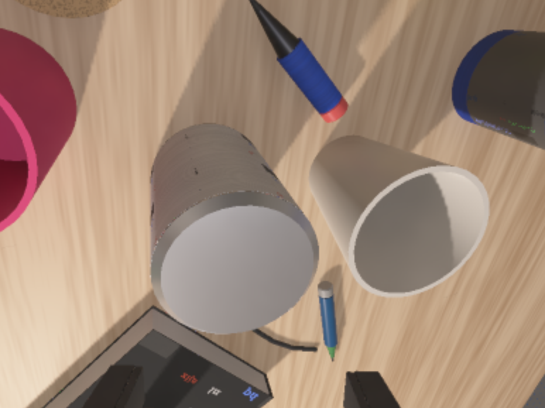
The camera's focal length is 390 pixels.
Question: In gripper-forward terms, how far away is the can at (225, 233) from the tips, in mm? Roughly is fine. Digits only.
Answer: 44

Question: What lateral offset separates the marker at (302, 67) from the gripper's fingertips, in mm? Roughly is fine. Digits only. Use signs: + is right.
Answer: +31

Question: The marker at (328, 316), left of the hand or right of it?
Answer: right

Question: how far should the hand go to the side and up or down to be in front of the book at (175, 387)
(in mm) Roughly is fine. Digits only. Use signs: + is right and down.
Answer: -57, +125

